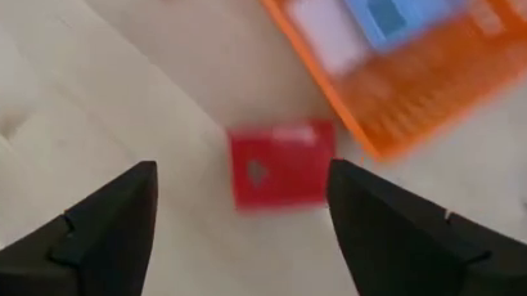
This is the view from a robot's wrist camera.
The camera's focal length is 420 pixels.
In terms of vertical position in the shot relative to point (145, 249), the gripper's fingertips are further up.
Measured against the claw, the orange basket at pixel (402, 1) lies right.
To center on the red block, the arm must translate right.
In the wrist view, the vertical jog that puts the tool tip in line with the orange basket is 0.035 meters up.
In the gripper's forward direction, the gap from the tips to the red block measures 0.092 meters.
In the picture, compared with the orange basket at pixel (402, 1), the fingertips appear lower.
